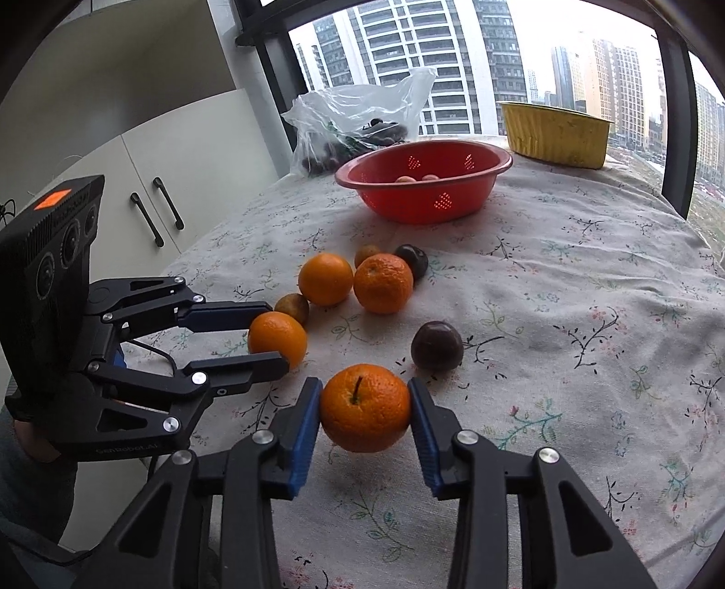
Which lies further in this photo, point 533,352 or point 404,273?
point 404,273

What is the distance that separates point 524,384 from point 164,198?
0.648 metres

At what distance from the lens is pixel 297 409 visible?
9.4 cm

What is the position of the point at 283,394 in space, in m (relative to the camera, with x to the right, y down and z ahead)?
(-0.049, 0.061, 0.159)

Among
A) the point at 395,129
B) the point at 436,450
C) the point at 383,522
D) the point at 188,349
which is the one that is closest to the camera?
the point at 436,450

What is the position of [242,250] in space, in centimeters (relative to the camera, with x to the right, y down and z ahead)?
(-15.7, -6.0, 34.0)

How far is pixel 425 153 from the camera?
1.143 ft

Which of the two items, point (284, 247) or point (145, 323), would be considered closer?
point (145, 323)

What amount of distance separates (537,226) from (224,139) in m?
0.692

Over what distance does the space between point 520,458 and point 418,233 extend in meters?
0.221

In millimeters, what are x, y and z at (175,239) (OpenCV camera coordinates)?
(-398, -124, 495)

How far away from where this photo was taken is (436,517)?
0.089m

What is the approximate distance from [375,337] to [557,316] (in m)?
0.120

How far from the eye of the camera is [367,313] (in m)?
0.194

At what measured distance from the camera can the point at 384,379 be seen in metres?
0.106

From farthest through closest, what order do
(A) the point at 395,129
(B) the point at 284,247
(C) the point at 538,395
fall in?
(A) the point at 395,129
(B) the point at 284,247
(C) the point at 538,395

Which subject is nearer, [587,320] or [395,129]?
[587,320]

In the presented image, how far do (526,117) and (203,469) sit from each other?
1.807 feet

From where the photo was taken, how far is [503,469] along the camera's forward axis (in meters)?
0.059

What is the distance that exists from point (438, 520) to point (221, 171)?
738 millimetres

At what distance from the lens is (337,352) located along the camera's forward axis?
0.578ft

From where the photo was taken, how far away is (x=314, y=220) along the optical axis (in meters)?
0.353

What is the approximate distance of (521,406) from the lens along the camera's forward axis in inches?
4.54
